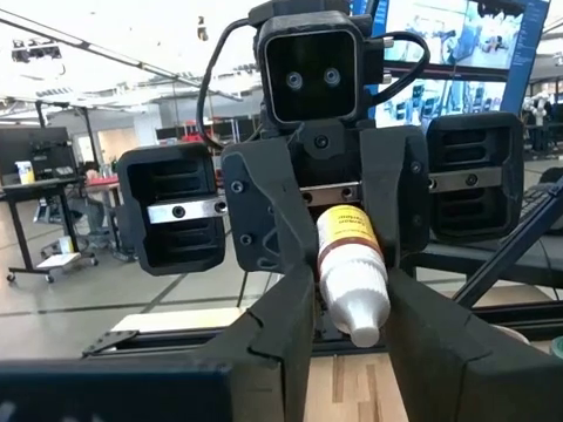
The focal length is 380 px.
farther target (point (7, 331), point (49, 213)) = point (49, 213)
point (560, 40) distance from lens = 4.14 m
measured depth of point (61, 258) = 4.04 m
